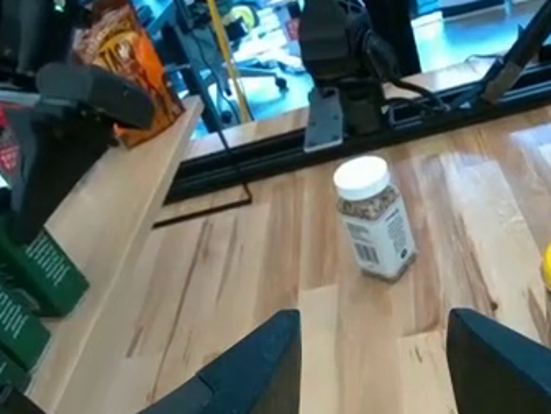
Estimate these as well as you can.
the white-lidded jar near (374, 219) length estimate ... 112 mm
the white-lidded jar near (374, 219) width, estimated ... 51 mm
sensor-to-white-lidded jar near (374, 219) distance ... 434 mm
